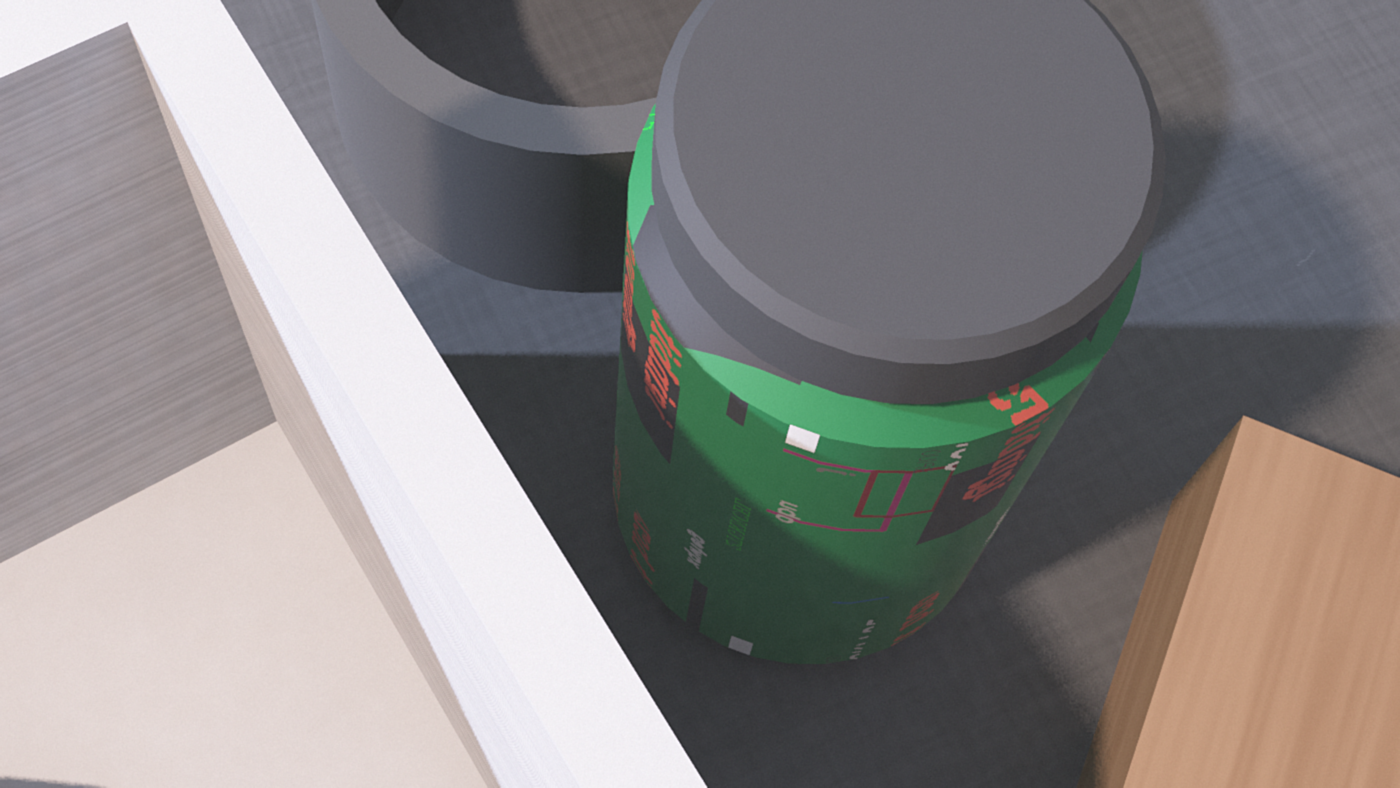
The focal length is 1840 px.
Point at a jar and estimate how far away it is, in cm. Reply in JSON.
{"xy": [865, 300], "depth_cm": 20.2}
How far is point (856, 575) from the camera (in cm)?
26.1
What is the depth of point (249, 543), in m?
0.308
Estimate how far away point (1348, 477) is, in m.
0.288
